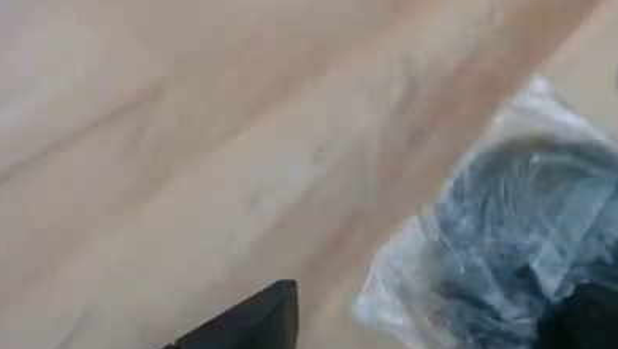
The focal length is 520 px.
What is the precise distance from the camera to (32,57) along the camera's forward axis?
0.141 meters

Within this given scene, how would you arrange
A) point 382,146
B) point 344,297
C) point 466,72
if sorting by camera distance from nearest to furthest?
point 344,297 → point 382,146 → point 466,72

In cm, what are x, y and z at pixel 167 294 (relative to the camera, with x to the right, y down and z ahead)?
(-2.9, 2.5, 10.8)

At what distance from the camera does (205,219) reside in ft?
0.392

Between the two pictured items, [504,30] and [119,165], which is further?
[504,30]

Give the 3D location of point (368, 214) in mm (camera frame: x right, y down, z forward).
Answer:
(15, 10, 124)

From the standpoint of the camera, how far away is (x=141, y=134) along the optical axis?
131 millimetres

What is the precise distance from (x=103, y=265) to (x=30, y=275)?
1.3 cm

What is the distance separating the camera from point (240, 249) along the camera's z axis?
0.116 m

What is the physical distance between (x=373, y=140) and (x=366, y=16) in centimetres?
4.9

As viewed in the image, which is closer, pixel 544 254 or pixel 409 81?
pixel 544 254

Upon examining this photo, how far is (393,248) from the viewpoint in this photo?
0.392 ft

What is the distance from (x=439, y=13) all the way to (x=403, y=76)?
0.115 feet

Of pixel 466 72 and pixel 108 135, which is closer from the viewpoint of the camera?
pixel 108 135

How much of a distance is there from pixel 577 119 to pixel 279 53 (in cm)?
9.1

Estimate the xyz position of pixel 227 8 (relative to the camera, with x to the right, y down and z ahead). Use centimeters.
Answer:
(-2.3, -4.8, 16.0)

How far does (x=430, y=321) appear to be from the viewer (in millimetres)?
110

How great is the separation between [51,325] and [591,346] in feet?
0.332

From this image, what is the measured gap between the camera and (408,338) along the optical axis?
4.22 inches

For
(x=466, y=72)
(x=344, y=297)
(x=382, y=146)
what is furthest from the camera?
(x=466, y=72)

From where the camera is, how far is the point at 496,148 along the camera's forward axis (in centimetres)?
14.0

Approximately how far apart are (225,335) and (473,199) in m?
0.076

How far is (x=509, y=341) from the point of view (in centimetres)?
10.6
